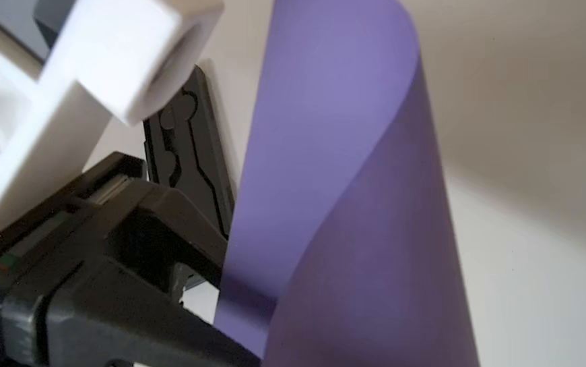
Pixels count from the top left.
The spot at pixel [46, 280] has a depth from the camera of 5 inches.
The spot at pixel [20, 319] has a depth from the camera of 5 inches.
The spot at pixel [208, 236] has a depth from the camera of 7 inches.
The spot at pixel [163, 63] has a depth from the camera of 4 inches.
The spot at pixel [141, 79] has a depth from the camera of 4 inches.
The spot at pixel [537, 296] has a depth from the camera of 14 inches.
